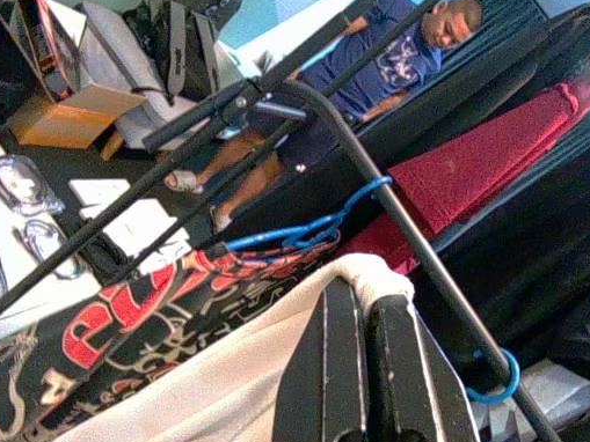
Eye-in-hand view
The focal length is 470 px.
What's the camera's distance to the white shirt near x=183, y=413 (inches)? 5.0 inches.
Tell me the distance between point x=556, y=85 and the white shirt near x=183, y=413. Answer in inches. 21.4 inches.
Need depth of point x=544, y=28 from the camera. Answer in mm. 516 millimeters.
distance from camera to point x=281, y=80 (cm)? 49.3 centimeters.
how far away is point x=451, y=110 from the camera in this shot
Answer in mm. 517 millimeters.
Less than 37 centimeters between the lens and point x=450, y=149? No.
